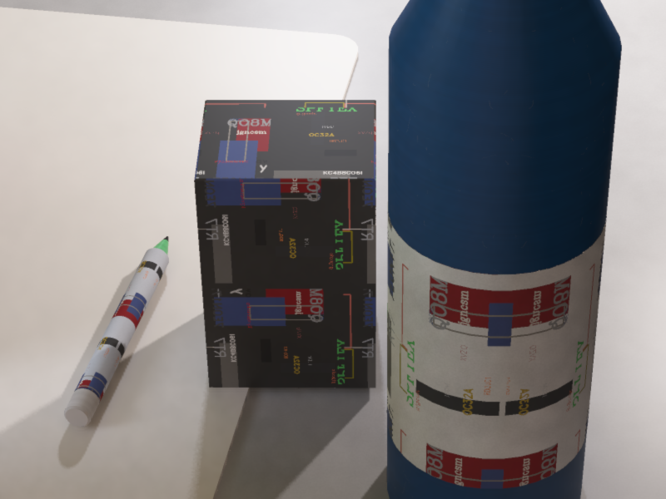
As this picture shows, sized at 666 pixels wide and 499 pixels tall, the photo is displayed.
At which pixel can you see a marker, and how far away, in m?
(117,336), 0.921 m

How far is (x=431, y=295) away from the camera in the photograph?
29.47 inches

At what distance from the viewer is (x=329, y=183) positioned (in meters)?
0.833

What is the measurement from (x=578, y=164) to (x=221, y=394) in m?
0.264

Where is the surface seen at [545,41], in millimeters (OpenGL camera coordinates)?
(76, 74, -681)

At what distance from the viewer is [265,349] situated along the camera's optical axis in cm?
89.3

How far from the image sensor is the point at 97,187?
104.1 cm

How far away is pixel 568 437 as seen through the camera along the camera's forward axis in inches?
31.50

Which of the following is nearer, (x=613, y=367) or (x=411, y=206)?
(x=411, y=206)

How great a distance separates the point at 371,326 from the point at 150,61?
328 millimetres

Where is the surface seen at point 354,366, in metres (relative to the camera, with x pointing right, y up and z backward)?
(0.010, -0.055, -0.898)

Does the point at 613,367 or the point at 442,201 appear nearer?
the point at 442,201

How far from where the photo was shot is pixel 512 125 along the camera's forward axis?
0.688 meters

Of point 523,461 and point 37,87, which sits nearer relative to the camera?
point 523,461

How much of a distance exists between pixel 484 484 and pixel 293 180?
15.6cm

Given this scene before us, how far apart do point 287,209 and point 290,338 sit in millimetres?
75

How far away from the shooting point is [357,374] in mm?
901

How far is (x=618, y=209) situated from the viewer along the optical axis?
3.358ft
